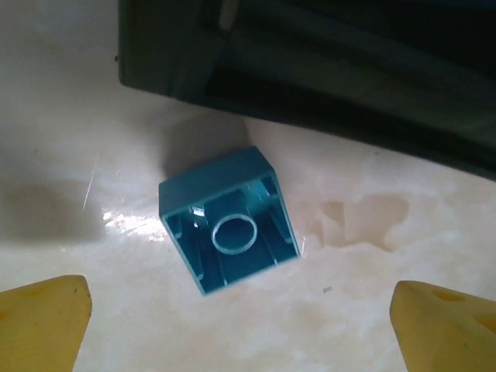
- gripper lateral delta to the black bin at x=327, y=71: 16 millimetres right
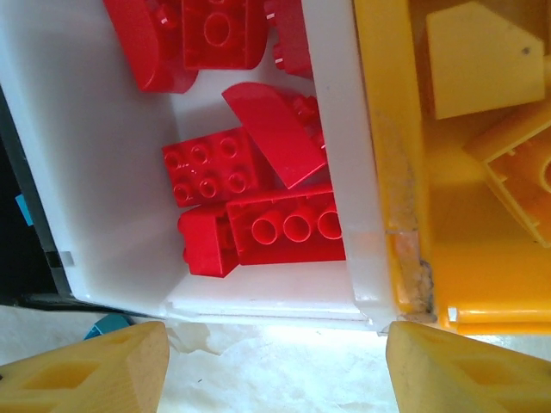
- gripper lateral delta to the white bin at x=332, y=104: 12 millimetres right
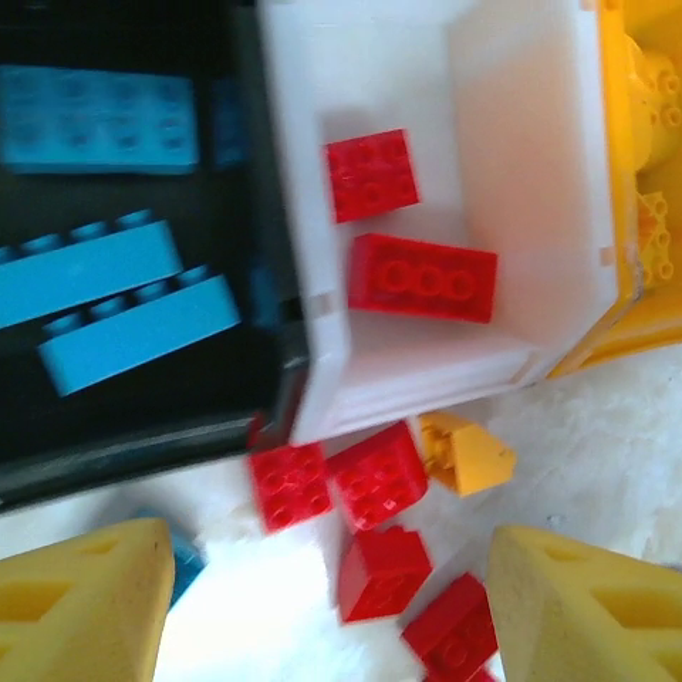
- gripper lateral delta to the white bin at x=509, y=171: 75 millimetres right
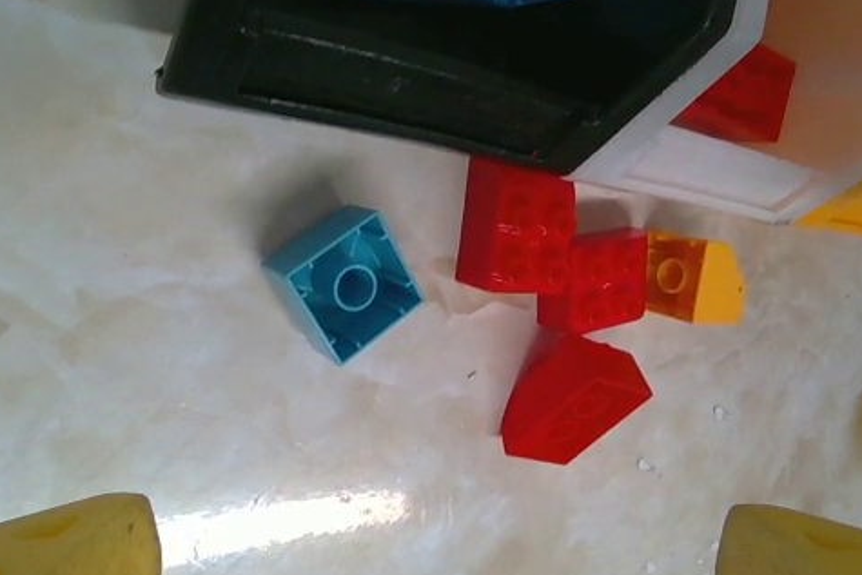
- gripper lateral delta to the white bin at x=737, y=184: 105 millimetres right
